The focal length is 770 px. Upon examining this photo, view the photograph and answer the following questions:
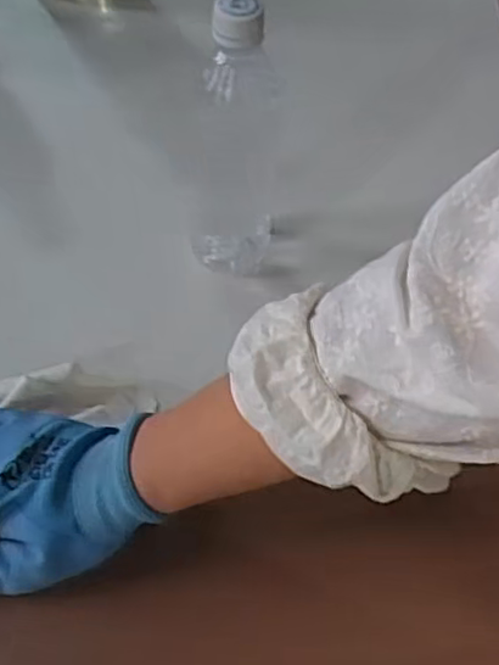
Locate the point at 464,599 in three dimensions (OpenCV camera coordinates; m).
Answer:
(0.125, 0.155, 0.453)

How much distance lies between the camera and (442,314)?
318mm

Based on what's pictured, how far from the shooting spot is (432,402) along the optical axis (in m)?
0.32

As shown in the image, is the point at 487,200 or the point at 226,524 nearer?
the point at 487,200

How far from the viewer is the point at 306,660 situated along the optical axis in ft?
1.41

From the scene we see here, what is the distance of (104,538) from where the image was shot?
0.43m

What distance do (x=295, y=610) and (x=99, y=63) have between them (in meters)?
0.56

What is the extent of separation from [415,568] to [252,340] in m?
0.19

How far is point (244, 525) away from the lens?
461mm

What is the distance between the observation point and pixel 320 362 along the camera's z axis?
14.12 inches

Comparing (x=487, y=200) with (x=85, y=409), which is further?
(x=85, y=409)

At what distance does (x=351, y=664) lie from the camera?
1.408 feet

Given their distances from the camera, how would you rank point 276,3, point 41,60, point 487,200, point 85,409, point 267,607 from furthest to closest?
point 276,3 → point 41,60 → point 85,409 → point 267,607 → point 487,200

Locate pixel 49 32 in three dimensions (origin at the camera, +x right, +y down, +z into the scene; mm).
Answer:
(-209, -313, 786)

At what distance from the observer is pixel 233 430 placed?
39.8 centimetres

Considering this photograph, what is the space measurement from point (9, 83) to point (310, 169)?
1.010 feet

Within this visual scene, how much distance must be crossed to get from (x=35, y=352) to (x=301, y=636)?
325 mm

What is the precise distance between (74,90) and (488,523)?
0.53 metres

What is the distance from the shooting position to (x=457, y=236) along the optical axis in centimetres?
31.7

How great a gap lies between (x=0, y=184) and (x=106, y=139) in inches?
4.01

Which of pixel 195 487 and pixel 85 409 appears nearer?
pixel 195 487

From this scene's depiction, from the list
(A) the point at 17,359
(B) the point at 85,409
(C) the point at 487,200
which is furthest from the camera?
(A) the point at 17,359

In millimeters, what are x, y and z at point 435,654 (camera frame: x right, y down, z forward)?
(103, 179, 435)
